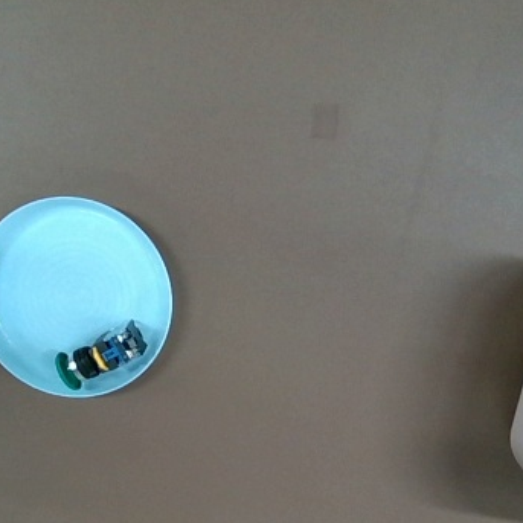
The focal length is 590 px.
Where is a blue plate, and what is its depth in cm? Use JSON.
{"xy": [73, 293], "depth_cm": 55.0}
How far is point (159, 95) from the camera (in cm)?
51.1
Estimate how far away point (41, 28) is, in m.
0.50
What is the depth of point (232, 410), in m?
0.57
